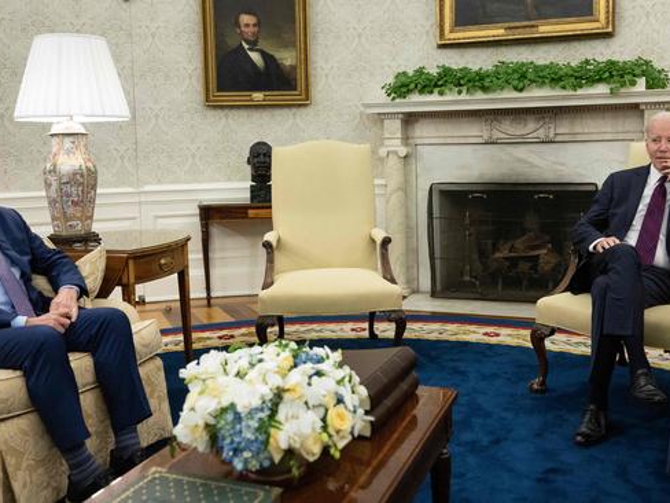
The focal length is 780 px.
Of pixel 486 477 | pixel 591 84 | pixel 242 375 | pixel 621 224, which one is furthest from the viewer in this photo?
pixel 591 84

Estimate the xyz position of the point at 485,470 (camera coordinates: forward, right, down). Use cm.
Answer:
(285, 54, 79)

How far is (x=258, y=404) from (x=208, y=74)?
4743mm

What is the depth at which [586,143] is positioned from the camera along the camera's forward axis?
5.43m

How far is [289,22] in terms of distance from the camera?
19.6 ft

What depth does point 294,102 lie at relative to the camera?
6.04 meters

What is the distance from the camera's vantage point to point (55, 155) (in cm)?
379

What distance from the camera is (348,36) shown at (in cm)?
603

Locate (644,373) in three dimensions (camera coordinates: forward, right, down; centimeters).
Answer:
(312, 122, 48)

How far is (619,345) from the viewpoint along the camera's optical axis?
3546 mm

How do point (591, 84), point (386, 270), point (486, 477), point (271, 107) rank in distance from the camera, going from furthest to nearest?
point (271, 107)
point (591, 84)
point (386, 270)
point (486, 477)

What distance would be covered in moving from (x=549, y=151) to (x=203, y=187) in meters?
2.59

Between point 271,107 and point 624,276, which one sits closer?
point 624,276

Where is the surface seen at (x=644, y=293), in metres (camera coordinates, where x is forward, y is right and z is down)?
(3.17, 1.24, 0.17)

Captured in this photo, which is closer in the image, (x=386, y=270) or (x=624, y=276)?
(x=624, y=276)

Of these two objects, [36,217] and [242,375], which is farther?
[36,217]

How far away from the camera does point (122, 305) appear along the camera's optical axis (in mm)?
3291

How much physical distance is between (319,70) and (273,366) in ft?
15.5

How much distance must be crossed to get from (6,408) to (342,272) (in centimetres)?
216

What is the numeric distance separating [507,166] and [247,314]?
2.15 meters

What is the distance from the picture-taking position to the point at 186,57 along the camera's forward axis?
5975 millimetres

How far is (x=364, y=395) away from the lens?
1.79 meters

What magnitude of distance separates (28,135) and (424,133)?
2.90 metres
